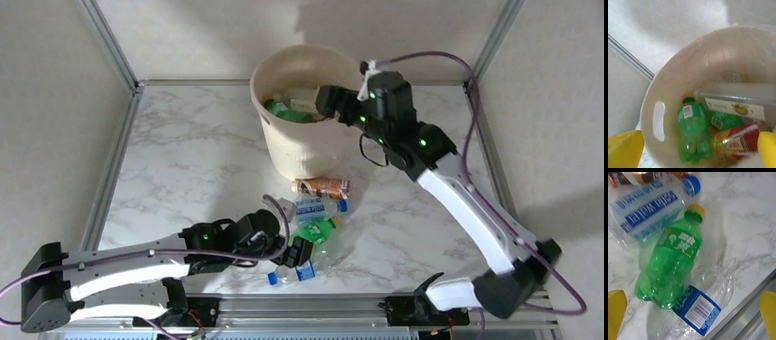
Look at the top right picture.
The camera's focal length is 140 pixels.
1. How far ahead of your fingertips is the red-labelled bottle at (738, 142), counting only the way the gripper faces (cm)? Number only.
10.8
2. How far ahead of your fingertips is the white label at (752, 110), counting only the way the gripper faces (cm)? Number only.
13.1
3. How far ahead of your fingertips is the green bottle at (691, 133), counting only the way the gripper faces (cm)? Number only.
11.9
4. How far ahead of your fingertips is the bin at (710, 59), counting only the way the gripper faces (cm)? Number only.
26.6
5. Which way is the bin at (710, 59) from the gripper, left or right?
right
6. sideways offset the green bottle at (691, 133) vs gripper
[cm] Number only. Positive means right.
-1.7
